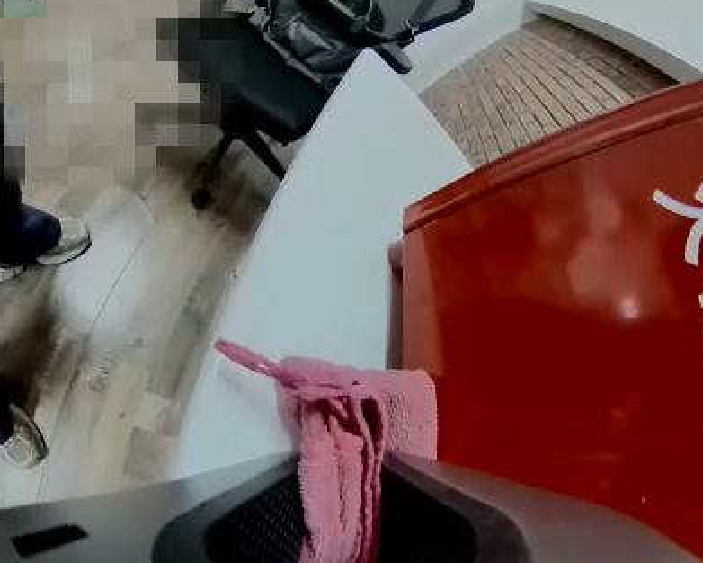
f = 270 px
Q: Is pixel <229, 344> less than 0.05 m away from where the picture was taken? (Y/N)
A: N
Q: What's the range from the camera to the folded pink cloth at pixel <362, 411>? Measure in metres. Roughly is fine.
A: Approx. 0.10 m
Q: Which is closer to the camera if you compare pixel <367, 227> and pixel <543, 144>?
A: Pixel <543, 144>
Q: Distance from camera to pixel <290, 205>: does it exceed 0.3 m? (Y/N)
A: N
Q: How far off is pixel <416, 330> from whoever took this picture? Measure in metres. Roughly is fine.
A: Approx. 0.14 m
